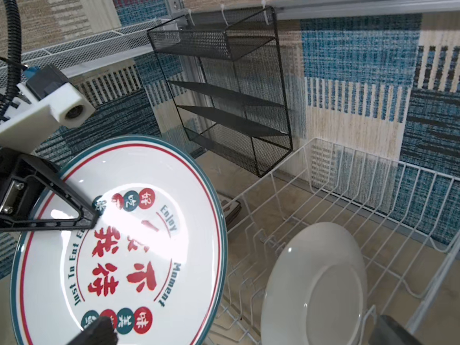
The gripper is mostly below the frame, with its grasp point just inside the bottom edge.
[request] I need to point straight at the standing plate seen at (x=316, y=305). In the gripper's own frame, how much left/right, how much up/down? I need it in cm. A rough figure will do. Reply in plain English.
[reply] The in-plane displacement from the gripper axis to the standing plate seen at (x=316, y=305) amounts to 8 centimeters right and 16 centimeters down.
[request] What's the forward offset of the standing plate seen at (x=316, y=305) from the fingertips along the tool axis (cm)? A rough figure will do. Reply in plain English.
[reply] Projected onto the approach axis, the distance from the fingertips to the standing plate seen at (x=316, y=305) comes to 15 centimeters.
